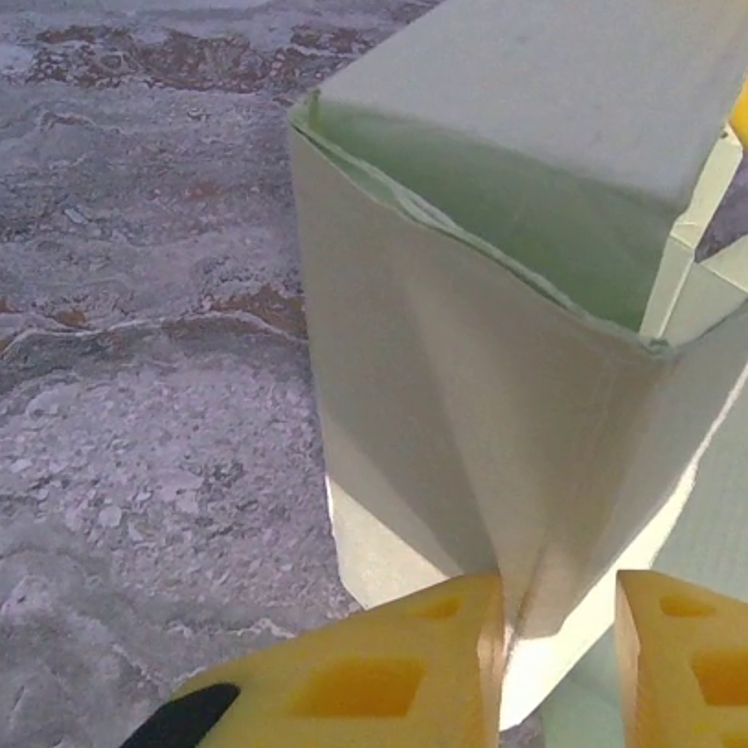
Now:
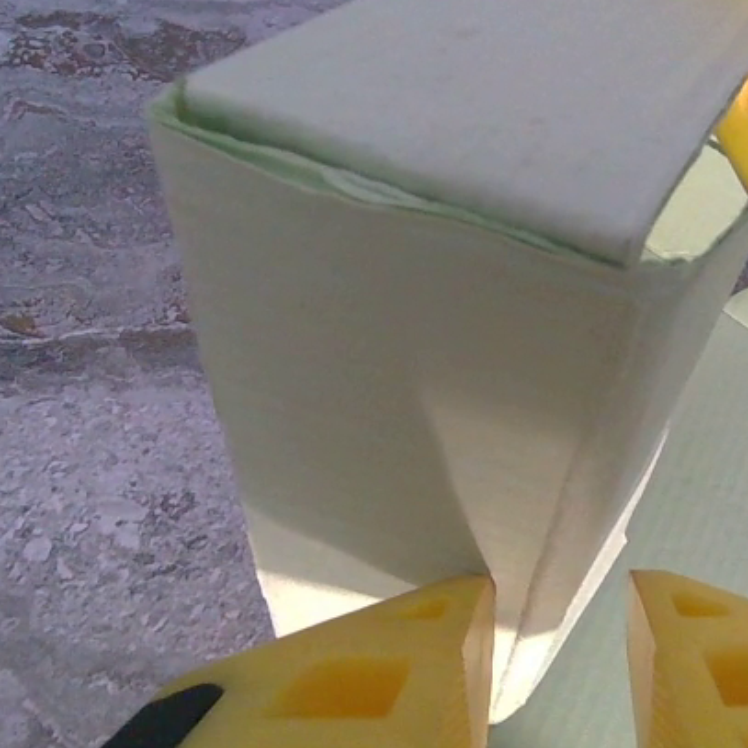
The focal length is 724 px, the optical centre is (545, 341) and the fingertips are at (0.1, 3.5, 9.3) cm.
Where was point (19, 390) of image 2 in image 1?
[78, 377]
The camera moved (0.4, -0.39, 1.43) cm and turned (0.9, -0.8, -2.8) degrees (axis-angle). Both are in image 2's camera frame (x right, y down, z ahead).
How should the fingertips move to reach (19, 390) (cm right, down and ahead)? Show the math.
Same point in image 1: (78, 377)
Lens distortion: small
With the camera's turn undone = (78, 377) rotated by (-0.9, 0.8, 2.8) degrees = (90, 366)
Disparity in x = 90 - 19 = 71 px
Pixels from centre = 90 - 545 = -455 px
Depth = (focal length * move right - pixels from centre * move ahead) / disparity = (724 * 0.4 - (-455) * 1.43) / 71 = (289.6 - (-650.65)) / 71 = 940.25 / 71 = 13.2 cm
Right of the camera = (x - centre x) * depth / focal length = (19 - 545) * 13.2 / 724 = -9.6 cm
Down from the camera = (y - centre y) * depth / focal length = (390 - 341) * 13.2 / 724 = 0.9 cm
Offset = (right, down, depth) - fingertips = (-9.6, 0.9, 13.2) - (0.1, 3.5, 9.3) = (-9.7, -2.6, 3.9) cm
Between the fingers? no
